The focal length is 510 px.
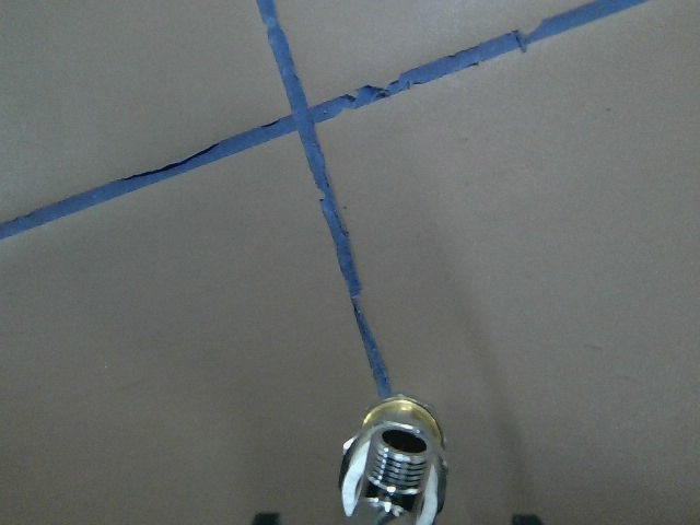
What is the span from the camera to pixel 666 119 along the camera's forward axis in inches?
10.09

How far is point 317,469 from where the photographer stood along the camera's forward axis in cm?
27.3

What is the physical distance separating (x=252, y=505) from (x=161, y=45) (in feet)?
0.89

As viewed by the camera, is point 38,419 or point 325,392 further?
point 38,419

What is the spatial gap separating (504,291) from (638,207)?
7.9 cm

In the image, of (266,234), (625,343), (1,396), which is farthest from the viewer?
(1,396)

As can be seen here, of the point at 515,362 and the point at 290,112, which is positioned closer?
the point at 515,362

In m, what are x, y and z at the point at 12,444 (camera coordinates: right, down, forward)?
(-0.204, 0.111, 0.304)

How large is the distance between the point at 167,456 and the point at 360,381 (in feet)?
0.39

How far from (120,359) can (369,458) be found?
0.18 meters

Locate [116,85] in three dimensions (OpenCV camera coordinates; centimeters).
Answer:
(-14.3, -10.7, 30.7)

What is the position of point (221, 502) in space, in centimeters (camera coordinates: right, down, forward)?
(-7.2, 13.4, 28.1)

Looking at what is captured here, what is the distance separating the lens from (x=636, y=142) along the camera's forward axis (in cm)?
25.8

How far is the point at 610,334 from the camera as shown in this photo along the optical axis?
254 millimetres

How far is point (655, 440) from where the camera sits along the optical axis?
248 millimetres

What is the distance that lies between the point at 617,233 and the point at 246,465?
0.762 feet

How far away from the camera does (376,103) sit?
281mm

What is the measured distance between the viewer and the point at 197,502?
0.928 feet

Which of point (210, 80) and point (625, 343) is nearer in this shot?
point (625, 343)

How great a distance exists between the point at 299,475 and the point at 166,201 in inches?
6.79

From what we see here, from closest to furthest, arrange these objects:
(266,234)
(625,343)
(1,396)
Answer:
(625,343) < (266,234) < (1,396)

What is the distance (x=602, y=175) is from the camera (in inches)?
10.22

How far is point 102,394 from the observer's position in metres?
0.30
